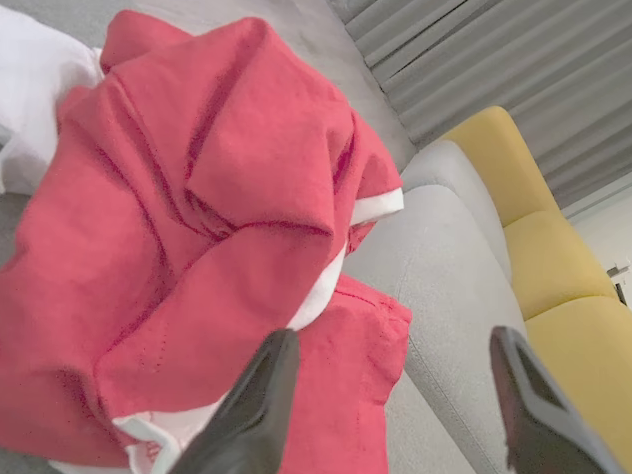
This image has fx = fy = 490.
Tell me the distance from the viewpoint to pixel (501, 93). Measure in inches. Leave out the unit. 132.2
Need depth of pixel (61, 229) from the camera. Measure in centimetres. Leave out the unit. 14.6
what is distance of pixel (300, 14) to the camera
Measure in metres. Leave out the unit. 2.556
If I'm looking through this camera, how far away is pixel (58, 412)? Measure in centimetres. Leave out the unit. 13.5
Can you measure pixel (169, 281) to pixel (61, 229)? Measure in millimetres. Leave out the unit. 37
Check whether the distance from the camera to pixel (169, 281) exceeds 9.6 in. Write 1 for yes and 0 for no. 0
